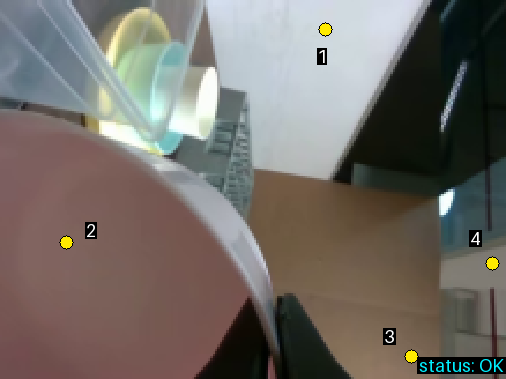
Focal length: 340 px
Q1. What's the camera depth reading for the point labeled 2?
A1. 0.131 m

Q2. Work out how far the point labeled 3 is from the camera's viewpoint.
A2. 1.116 m

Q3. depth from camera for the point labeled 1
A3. 0.611 m

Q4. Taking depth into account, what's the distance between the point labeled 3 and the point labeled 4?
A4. 1.385 m

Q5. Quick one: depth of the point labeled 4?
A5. 2.083 m

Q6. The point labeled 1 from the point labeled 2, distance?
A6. 0.605 m

